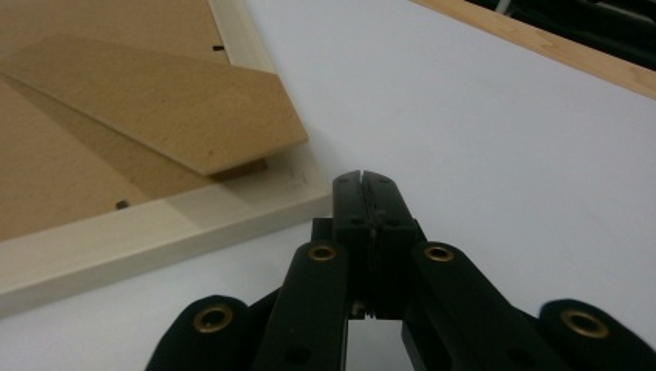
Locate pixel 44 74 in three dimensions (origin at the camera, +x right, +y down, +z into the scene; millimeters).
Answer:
(-155, -60, 183)

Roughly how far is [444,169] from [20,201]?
0.665 ft

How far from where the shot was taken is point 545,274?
0.510ft

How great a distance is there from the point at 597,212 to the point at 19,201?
0.911ft

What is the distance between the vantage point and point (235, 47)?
21.1cm

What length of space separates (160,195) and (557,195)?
202mm

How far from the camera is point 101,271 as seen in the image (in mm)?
133

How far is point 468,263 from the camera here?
0.07 meters

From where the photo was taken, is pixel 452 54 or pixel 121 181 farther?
pixel 452 54

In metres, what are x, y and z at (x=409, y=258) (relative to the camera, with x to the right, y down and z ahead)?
(0.018, 0.016, 0.075)

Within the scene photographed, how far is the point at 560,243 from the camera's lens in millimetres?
165

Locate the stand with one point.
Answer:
(166, 96)

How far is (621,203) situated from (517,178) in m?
0.06

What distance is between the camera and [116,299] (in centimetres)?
13.9

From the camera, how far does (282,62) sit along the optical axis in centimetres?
23.3

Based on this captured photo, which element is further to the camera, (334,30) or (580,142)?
(334,30)

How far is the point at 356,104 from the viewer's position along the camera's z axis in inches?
8.39

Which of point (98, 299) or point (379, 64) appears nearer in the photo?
point (98, 299)
